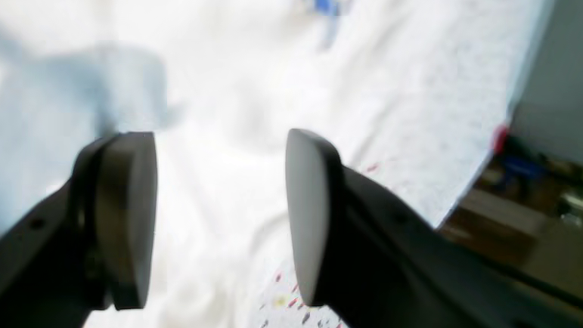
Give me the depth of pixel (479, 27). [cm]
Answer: 51 cm.
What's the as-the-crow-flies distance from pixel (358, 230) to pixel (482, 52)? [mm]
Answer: 530 mm.
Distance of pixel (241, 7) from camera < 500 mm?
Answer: Yes.
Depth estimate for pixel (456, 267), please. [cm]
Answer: 7 cm.
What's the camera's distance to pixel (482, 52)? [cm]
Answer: 55 cm.
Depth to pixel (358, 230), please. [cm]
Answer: 8 cm.
